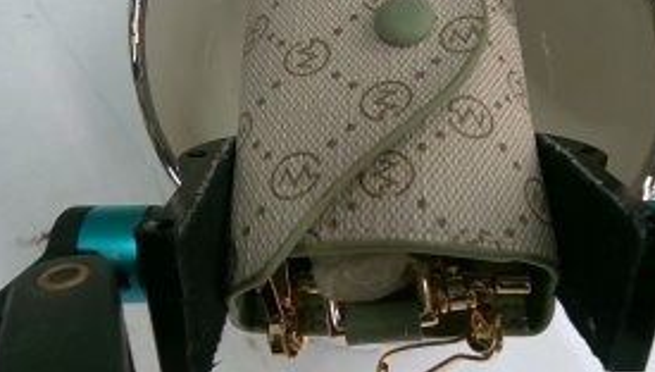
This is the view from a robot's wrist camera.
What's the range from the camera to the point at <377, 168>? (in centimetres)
about 9.2 centimetres
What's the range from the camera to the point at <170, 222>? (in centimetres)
about 7.8 centimetres
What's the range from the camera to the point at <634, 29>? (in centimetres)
about 11.1 centimetres
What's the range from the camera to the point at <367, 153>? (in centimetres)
about 9.2 centimetres
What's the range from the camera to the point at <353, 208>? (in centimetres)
about 9.0 centimetres
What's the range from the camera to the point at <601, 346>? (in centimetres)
about 8.3 centimetres
